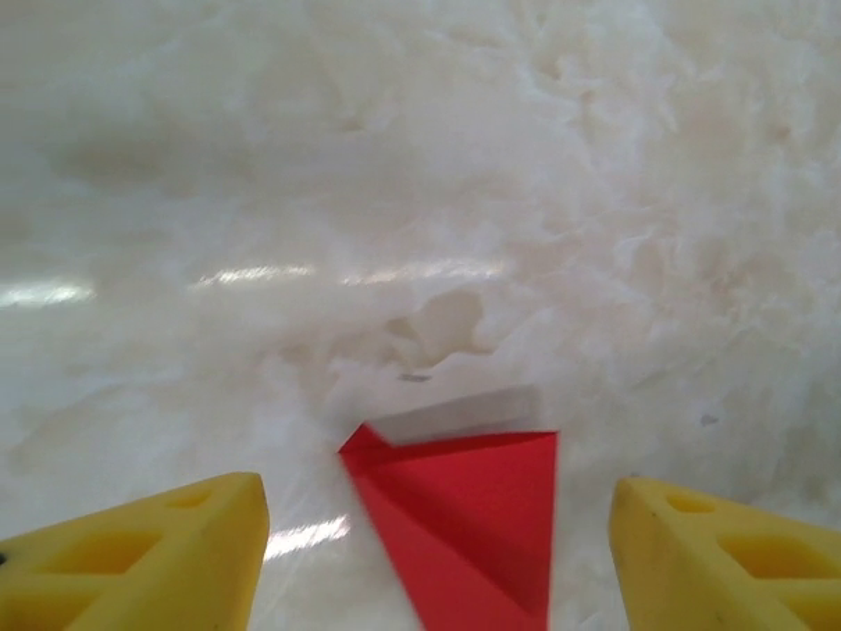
In the wrist cam view, is the red paper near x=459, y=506 up or down from where the gripper points, and by how much? Write numbers in words.
Answer:
down: seven centimetres
What's the approach-axis offset to the red paper from the fingertips? Write numbers in words.
Answer:
seven centimetres
